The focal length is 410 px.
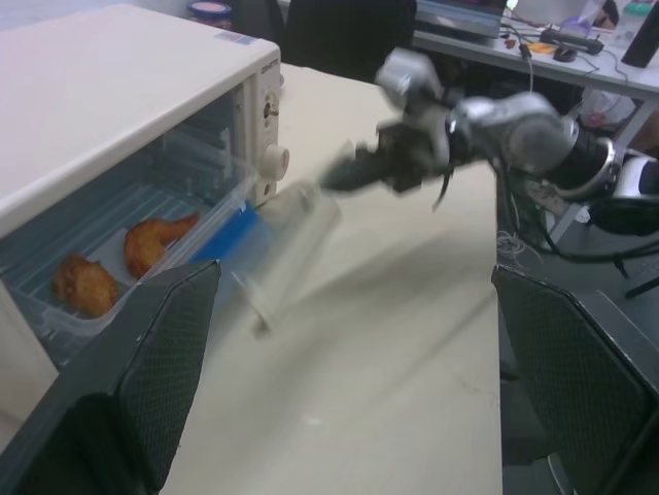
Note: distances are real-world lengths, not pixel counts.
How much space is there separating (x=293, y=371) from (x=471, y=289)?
0.20 m

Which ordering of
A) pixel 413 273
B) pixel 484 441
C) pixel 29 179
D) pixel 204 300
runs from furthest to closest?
pixel 413 273 → pixel 484 441 → pixel 29 179 → pixel 204 300

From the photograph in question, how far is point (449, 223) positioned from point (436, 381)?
0.22 metres

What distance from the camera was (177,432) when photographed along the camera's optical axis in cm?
7.4

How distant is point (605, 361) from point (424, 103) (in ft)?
0.98

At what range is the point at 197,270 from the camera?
0.09 meters

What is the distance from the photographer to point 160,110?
9.66 inches

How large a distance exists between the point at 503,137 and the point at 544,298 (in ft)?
1.05

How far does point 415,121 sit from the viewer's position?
0.34 m

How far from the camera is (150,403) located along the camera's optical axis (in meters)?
0.06

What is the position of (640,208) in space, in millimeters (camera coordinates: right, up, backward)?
(293, 38, -377)

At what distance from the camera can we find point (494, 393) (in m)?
0.33

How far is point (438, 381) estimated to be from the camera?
33.5 cm

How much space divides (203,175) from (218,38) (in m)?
0.13

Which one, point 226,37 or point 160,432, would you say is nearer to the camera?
point 160,432

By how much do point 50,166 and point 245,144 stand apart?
0.657ft

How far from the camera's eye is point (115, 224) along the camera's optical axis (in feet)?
1.22

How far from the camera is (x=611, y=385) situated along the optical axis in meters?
0.06

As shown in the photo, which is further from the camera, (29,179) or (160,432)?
(29,179)

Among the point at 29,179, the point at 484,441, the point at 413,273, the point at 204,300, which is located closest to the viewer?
the point at 204,300

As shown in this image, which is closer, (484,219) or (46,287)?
(46,287)

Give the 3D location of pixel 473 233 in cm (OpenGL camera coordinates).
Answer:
(17.0, 1.8, -48.0)

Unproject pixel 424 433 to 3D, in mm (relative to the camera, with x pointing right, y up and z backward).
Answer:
(71, -138, -302)
